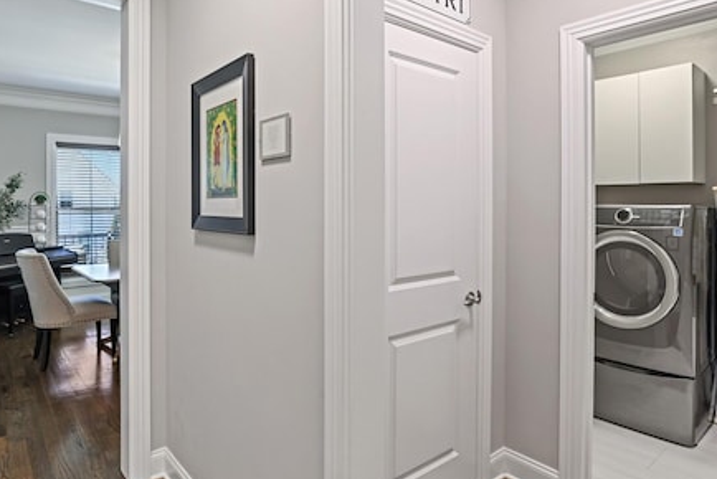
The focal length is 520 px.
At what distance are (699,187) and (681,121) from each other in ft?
1.64

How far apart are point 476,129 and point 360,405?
1375 mm

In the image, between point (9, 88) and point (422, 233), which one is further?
point (9, 88)

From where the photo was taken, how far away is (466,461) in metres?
2.30

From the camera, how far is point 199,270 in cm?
204

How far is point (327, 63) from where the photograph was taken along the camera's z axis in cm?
132

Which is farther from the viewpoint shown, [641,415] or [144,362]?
[641,415]

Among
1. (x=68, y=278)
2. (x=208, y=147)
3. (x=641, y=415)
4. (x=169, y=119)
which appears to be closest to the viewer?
(x=208, y=147)

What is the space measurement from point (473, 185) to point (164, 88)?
1.46m

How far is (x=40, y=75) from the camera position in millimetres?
4969

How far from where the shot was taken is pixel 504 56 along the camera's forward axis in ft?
7.79

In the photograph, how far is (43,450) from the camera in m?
2.66

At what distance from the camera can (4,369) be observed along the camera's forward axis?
3.93 m

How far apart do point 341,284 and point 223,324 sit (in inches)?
28.4

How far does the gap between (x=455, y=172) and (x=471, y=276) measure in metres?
0.47

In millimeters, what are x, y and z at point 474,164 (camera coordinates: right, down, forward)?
(510, -334, 2262)

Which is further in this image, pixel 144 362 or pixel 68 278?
pixel 68 278

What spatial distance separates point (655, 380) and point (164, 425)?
2604mm

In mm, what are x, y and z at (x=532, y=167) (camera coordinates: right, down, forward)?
(774, -324, 2297)

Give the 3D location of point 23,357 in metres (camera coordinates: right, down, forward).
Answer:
(-2.73, 0.96, 4.23)

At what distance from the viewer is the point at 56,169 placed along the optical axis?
5988mm

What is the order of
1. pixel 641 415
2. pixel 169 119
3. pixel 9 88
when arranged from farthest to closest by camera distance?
pixel 9 88
pixel 641 415
pixel 169 119

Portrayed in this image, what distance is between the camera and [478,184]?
2.28 m
